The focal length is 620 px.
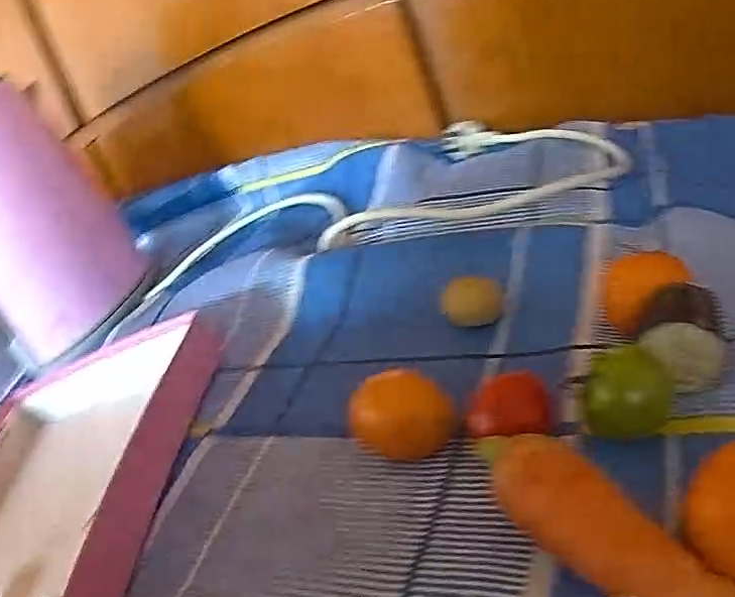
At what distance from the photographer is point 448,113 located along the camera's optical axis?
20.14 inches

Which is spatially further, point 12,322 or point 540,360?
point 12,322

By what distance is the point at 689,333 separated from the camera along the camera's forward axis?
194 millimetres

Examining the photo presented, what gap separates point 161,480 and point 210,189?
378 millimetres

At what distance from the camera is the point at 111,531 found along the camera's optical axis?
22.6 centimetres

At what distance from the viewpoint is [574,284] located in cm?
29.0

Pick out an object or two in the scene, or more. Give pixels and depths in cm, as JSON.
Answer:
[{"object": "carrot", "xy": [627, 543], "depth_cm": 14.3}]

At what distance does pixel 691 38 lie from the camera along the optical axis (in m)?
0.40

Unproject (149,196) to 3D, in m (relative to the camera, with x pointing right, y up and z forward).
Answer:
(-0.231, 0.116, 0.625)

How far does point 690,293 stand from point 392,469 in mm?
132

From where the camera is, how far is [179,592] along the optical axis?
0.21m

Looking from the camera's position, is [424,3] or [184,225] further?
[184,225]

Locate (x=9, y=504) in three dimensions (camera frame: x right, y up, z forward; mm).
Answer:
(-234, -111, 332)

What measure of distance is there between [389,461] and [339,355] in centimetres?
8.9

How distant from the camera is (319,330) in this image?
0.34 metres

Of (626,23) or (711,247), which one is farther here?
(626,23)

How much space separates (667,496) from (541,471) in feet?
0.15

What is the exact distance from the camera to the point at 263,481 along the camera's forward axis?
253 mm
